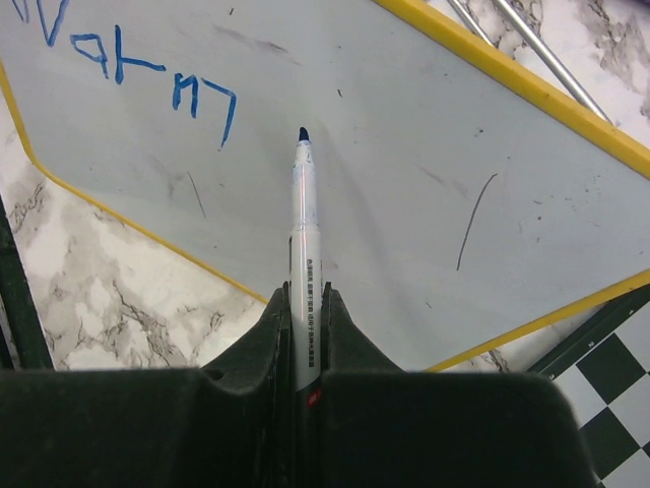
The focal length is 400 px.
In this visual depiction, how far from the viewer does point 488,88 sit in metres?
0.128

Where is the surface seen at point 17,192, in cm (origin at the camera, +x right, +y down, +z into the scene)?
(-22.9, -3.9, 29.1)

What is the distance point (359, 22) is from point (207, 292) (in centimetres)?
21.6

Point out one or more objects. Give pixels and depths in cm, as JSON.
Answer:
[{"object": "slim white marker pen", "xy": [303, 233], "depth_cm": 11.8}]

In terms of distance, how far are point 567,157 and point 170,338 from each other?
268 millimetres

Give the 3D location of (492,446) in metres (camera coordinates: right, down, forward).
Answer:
(0.012, 0.015, 0.030)

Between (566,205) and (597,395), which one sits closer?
(566,205)

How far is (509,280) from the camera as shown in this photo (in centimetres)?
18.3

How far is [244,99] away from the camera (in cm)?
16.7

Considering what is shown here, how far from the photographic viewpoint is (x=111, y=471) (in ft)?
0.096

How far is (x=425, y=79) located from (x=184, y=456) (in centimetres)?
13.3

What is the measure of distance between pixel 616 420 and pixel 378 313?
0.606 feet

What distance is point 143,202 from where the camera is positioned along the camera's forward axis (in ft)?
0.811

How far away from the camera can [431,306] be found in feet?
0.717

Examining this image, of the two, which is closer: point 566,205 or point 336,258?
point 566,205

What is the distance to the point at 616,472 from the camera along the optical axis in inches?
10.46

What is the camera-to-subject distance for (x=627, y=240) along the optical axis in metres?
0.147

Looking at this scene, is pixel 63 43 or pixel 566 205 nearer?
pixel 566 205
